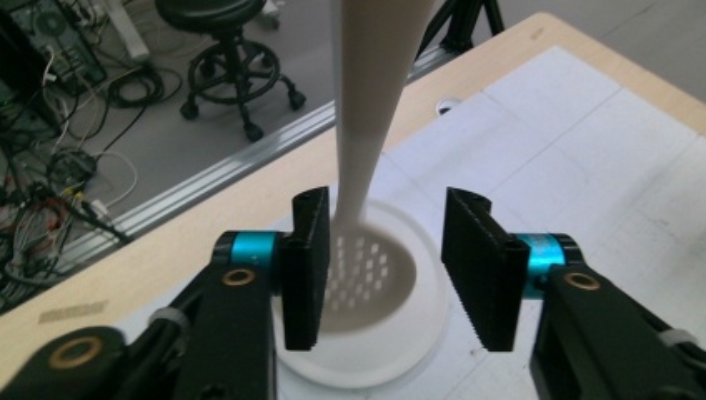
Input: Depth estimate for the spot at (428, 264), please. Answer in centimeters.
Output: About 39.8 cm
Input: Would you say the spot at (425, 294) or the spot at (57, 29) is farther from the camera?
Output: The spot at (57, 29)
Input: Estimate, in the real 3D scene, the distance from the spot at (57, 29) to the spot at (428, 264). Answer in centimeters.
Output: About 143.7 cm
